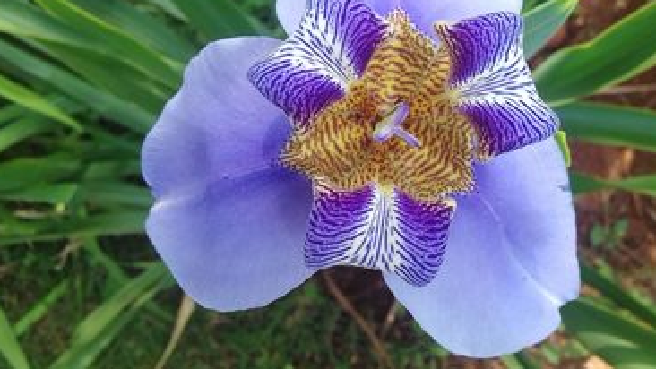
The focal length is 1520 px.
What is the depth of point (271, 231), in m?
0.343
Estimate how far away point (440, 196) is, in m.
0.328
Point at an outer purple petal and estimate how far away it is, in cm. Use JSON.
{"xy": [224, 185], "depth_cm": 33.6}
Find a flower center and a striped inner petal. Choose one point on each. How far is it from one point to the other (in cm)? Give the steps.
Flower center: pixel (391, 124), depth ≈ 31.8 cm
Striped inner petal: pixel (379, 231), depth ≈ 32.3 cm
Offset in the image plane ≈ 2.3 cm
Depth offset = 32.3 − 31.8 = 0.5 cm
Distance = √(offset in the image plane² + depth offset²) = √(2.3² + 0.5²) = 2.4 cm
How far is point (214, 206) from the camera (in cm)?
33.5
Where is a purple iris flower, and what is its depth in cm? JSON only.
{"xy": [375, 142], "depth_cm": 32.5}
